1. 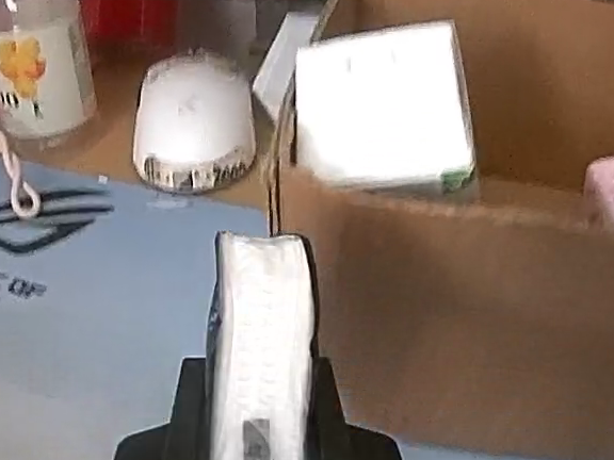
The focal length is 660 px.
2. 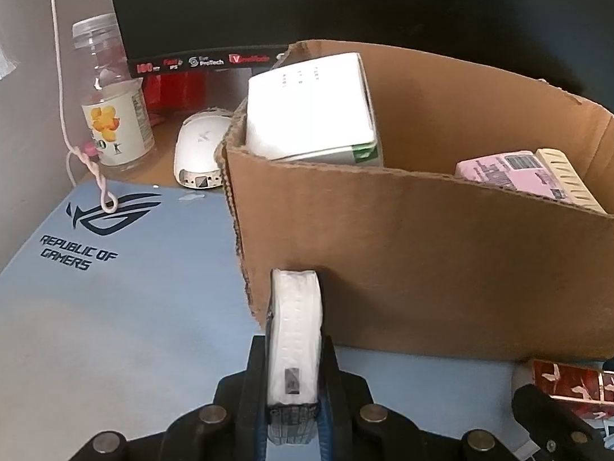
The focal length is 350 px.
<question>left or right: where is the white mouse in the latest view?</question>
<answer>left</answer>
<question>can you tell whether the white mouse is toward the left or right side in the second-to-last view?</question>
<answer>left</answer>
